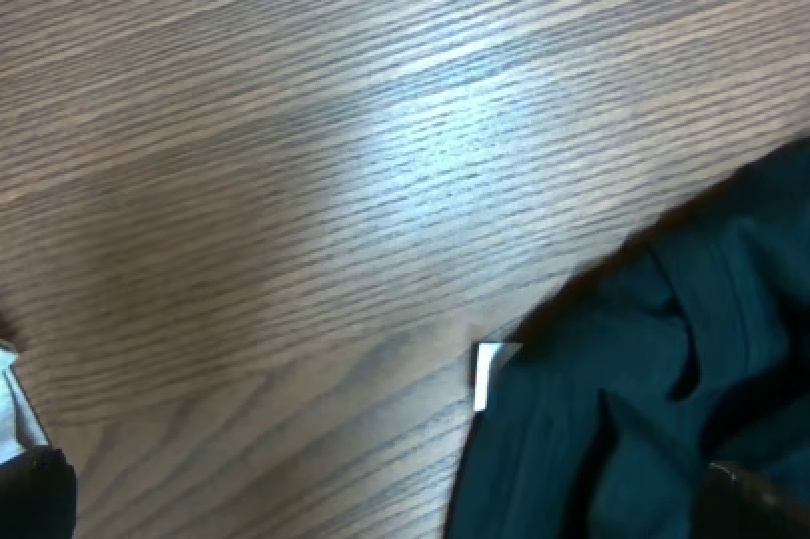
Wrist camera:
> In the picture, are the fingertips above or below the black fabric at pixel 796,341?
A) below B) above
A) below
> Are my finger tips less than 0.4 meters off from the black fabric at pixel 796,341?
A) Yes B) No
A) Yes
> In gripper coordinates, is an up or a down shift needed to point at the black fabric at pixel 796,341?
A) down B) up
A) down
